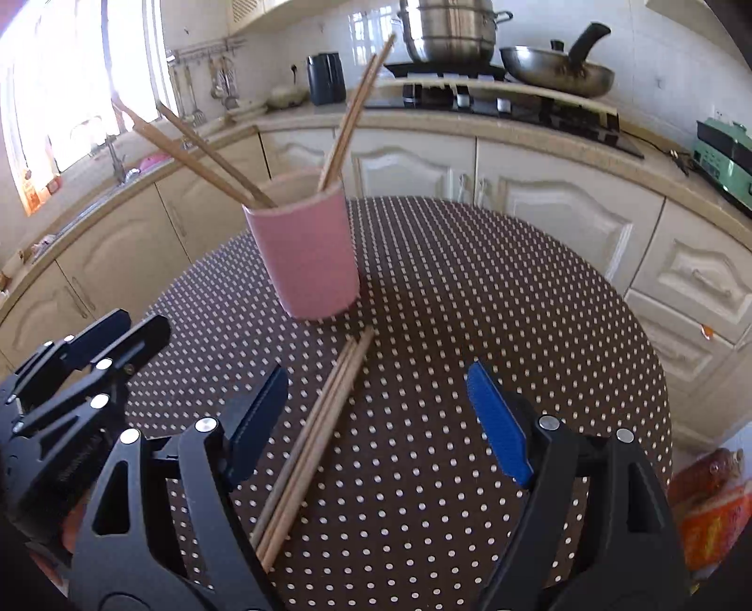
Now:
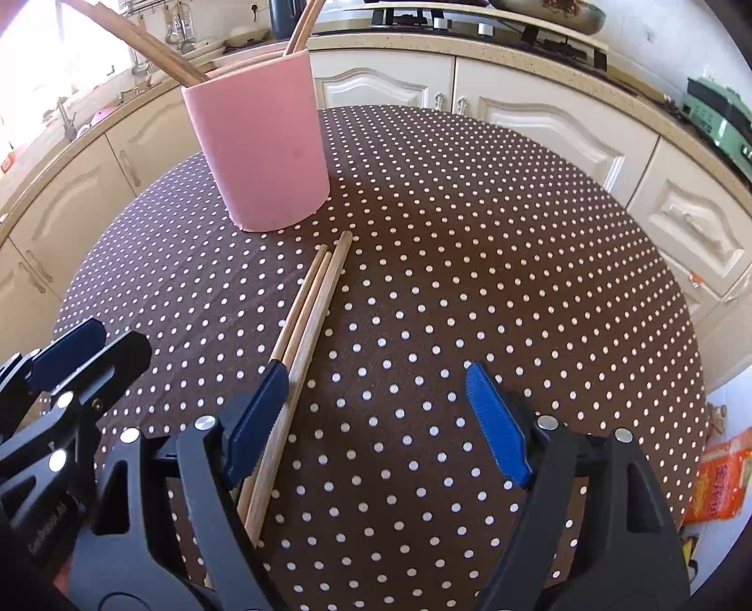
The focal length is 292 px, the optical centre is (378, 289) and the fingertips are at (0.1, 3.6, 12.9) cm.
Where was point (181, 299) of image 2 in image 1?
[242, 365]
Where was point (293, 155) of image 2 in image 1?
[330, 269]
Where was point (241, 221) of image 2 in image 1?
[290, 310]
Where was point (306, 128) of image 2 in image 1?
[341, 249]
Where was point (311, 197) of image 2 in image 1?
[344, 296]
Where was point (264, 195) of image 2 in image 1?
[308, 295]
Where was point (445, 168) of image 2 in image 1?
[456, 267]
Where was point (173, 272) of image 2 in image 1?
[233, 341]
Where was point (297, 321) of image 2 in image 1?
[329, 392]
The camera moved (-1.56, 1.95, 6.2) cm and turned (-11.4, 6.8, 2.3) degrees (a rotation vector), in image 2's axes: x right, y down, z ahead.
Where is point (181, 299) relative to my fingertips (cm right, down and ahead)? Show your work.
Match in image 1: (242, 365)
Lens distortion: too large to triangulate
Depth by eye ≈ 15.5 cm
Right of the camera ≈ -12.6 cm
Down from the camera ≈ 0.6 cm
From the fingertips = (right, down, depth) - fingertips = (-12.6, 0.6, 15.5) - (0.1, 3.6, 12.9) = (-12.7, -3.0, 2.6) cm
Between the fingers? no
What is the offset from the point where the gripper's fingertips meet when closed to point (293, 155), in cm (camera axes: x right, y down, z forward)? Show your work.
Match in image 1: (330, 269)
Lens distortion: too large to triangulate
Depth by eye ≈ 15.4 cm
Right of the camera ≈ -5.0 cm
Down from the camera ≈ -7.9 cm
From the fingertips = (right, down, depth) - fingertips = (-5.0, -7.9, 15.4) - (0.1, 3.6, 12.9) = (-5.1, -11.5, 2.5) cm
Between the fingers? no
